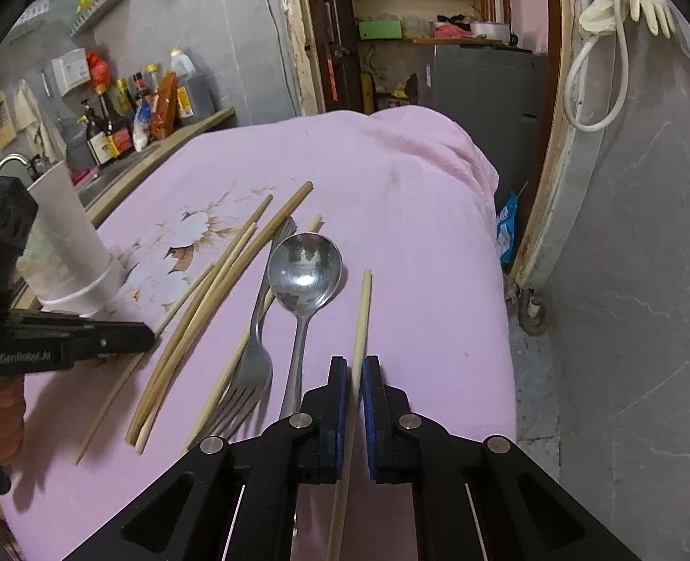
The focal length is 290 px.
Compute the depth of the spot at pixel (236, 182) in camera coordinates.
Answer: 28.5 cm
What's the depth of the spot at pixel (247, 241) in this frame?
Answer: 21.6 cm
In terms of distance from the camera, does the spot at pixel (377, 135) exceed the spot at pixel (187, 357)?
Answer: yes
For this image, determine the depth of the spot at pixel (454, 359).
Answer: 12.4 cm
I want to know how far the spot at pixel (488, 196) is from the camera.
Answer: 23.8 cm
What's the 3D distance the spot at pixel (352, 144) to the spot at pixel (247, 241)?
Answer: 17.1 cm
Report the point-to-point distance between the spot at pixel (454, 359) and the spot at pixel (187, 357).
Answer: 14.7 cm
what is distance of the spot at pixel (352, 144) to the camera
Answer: 30.0 cm
